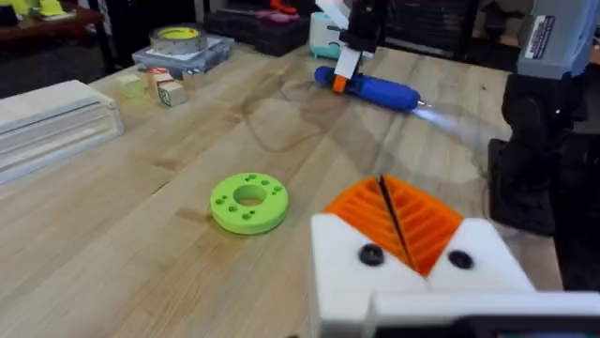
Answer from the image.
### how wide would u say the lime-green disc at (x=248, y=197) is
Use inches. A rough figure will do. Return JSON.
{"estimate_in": 3}

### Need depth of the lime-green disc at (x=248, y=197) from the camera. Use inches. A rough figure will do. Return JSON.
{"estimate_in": 16}

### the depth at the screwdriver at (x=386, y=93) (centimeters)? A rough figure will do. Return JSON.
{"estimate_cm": 62}

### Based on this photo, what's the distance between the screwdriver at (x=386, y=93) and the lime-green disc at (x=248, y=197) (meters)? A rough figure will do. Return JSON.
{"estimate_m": 0.35}

